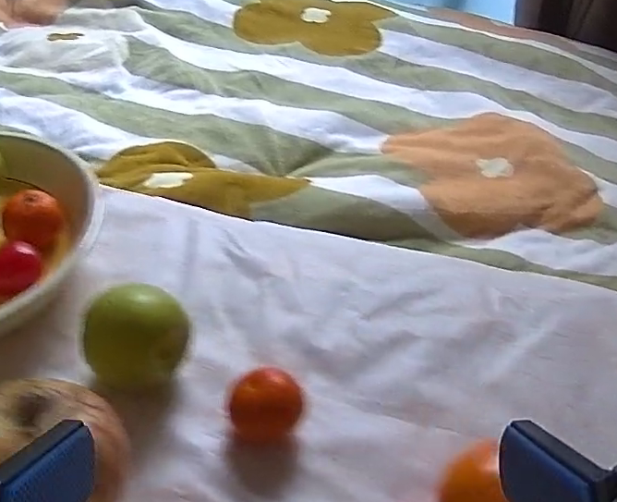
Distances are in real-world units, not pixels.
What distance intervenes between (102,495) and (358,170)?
2.097 feet

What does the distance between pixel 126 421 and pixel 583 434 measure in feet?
0.757

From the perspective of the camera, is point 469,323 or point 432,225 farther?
point 432,225

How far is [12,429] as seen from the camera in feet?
0.773

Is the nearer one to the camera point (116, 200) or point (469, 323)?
point (469, 323)

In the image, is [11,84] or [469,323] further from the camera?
[11,84]

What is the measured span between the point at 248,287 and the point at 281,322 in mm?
31

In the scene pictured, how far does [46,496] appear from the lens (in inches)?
4.15

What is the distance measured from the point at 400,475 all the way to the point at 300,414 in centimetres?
5.5

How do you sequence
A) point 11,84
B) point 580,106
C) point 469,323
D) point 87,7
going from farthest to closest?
1. point 87,7
2. point 580,106
3. point 11,84
4. point 469,323

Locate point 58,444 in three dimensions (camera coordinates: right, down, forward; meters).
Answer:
(-0.045, 0.035, 0.116)

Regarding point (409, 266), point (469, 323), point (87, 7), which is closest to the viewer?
point (469, 323)

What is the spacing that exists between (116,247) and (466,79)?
2.576 ft

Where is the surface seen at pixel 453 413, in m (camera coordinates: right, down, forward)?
(0.074, 0.081, 0.336)

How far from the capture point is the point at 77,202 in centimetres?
40.2

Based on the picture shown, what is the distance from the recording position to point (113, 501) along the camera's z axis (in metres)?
0.247

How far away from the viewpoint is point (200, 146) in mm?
862

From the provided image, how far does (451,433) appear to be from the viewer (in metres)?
0.326

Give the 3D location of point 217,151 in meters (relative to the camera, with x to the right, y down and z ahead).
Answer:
(-0.114, -0.126, 0.858)

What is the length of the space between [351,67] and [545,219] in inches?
16.02

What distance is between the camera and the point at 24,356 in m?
0.335

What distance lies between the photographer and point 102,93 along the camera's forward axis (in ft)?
3.125

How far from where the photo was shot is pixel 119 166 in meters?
0.814
